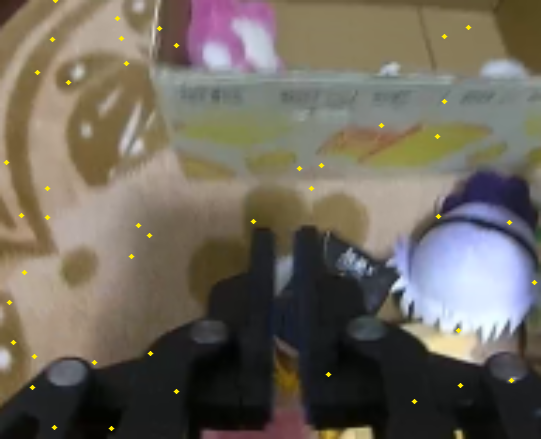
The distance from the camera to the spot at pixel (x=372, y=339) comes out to 85 mm.
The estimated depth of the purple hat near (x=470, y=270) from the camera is 203 mm.
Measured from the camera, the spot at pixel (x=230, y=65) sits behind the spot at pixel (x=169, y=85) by 59 mm.
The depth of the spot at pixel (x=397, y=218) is 262 mm.
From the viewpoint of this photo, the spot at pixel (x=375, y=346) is 83 mm away.
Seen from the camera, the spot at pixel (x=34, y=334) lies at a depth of 219 mm.
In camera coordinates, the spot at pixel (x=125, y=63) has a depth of 298 mm.
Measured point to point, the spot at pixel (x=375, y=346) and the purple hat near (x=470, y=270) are 141 mm apart.
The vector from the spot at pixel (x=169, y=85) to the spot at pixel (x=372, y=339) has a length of 124 mm.
